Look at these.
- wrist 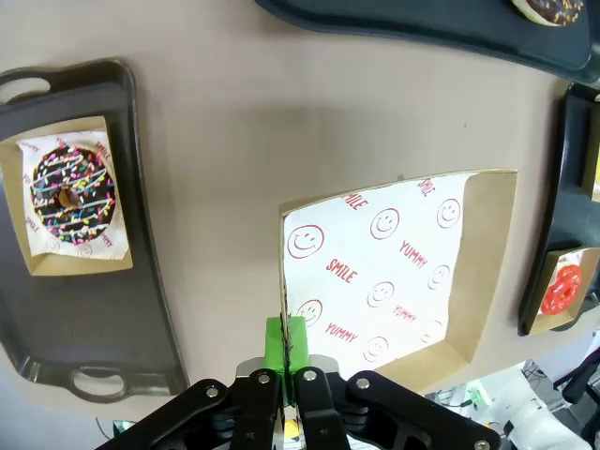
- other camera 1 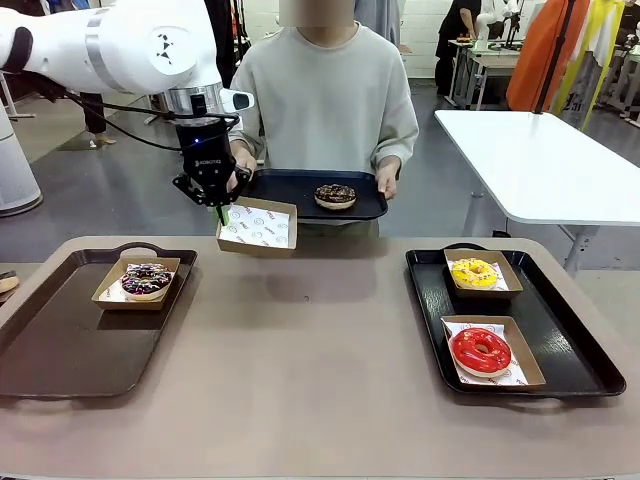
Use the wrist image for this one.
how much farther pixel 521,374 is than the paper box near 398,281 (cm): 48.8
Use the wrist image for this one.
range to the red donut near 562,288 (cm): 39.7
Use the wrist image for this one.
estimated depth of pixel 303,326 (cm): 12.8
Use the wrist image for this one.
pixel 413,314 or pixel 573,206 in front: pixel 413,314
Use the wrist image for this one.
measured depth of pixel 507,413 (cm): 60.8
